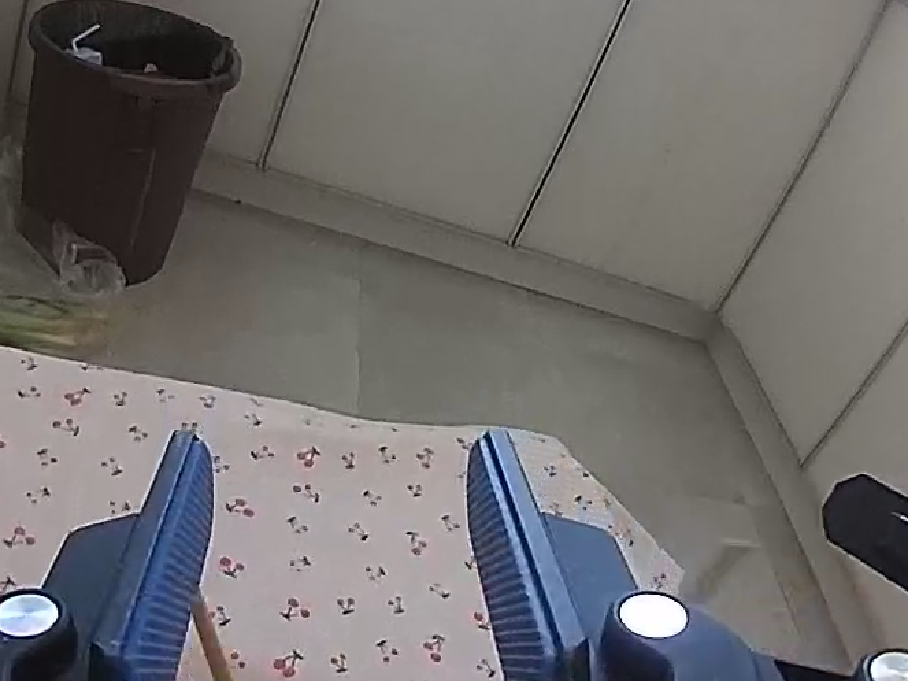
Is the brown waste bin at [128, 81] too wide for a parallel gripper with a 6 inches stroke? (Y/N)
Y.
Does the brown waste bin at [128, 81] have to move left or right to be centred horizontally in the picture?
Right.
